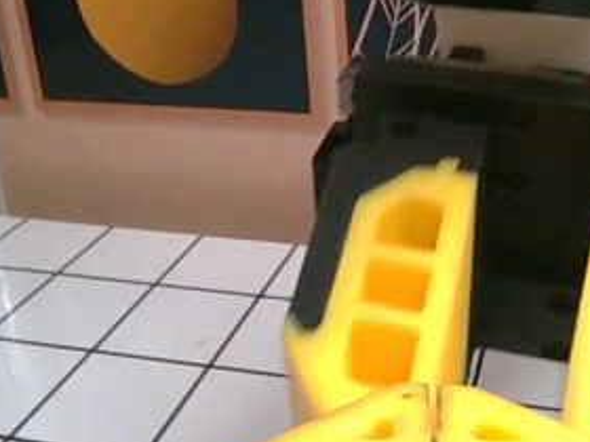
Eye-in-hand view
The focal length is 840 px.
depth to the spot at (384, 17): 76 centimetres
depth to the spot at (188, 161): 90 centimetres
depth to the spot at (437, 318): 13 centimetres
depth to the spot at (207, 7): 82 centimetres
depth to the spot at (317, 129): 84 centimetres
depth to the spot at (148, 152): 92 centimetres
